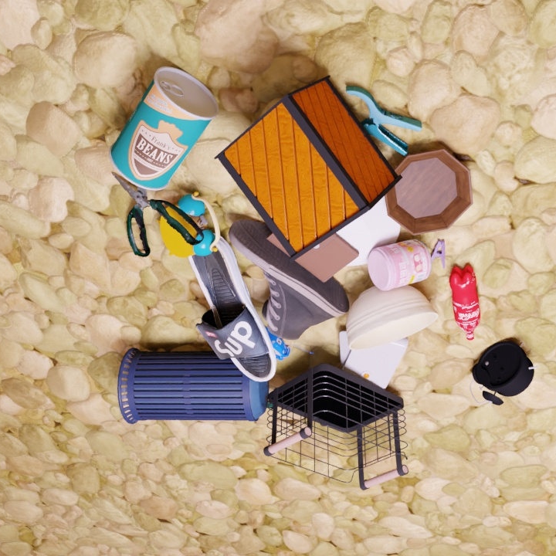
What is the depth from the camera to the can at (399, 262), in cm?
108.6
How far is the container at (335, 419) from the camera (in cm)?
125.5
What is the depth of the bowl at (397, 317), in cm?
113.8
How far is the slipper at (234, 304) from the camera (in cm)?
116.2
